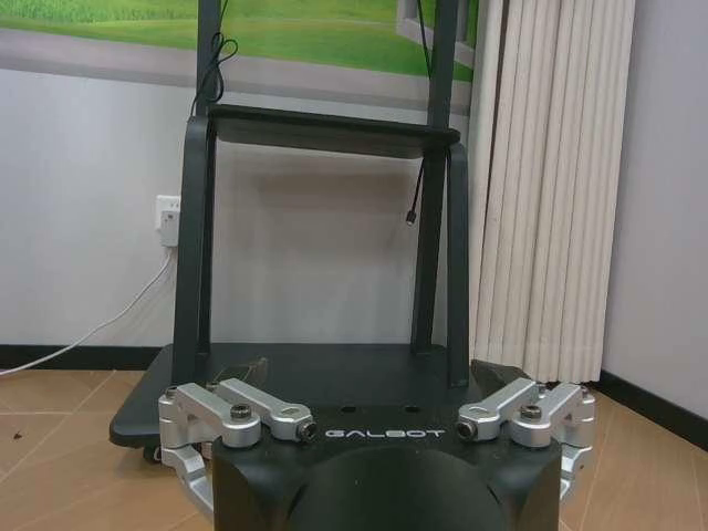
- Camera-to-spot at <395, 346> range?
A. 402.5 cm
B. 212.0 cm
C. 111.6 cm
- C.
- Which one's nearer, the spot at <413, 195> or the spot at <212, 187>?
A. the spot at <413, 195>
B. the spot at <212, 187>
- B.
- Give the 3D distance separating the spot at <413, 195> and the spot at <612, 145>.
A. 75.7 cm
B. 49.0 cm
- B.
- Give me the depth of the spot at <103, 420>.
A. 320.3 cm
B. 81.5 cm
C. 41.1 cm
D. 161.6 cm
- B.
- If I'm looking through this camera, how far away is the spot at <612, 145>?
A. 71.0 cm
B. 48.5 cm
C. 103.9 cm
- C.
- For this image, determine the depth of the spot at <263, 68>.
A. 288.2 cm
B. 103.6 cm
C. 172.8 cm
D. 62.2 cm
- B.
